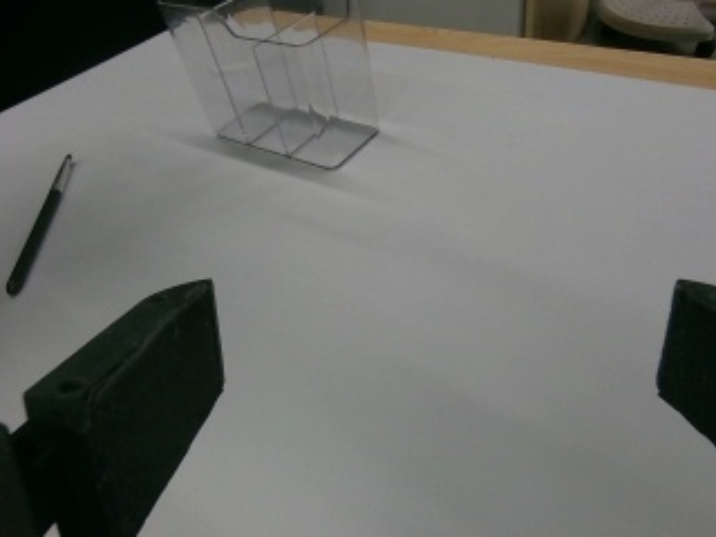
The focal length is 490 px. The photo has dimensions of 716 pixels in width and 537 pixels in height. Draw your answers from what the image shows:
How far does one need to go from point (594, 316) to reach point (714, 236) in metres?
0.087

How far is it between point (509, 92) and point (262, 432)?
305mm

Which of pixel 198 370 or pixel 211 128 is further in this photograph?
pixel 211 128

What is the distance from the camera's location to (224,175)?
1.162 feet

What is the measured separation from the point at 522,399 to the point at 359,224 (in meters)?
0.141

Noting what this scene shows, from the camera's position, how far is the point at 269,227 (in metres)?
0.303

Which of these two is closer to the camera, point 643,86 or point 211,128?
point 643,86

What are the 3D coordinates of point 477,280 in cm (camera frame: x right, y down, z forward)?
(6.1, 0.6, 24.4)

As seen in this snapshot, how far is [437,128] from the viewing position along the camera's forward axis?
350 mm

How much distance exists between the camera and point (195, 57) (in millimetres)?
339

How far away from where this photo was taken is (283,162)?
352 mm

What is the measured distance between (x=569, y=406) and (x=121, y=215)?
0.984 feet

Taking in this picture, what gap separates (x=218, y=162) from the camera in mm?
369

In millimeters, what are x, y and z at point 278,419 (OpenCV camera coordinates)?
(-34, 64, 211)

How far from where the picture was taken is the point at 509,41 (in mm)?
481

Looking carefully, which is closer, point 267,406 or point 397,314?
point 267,406

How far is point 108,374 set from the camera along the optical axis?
6.4 cm
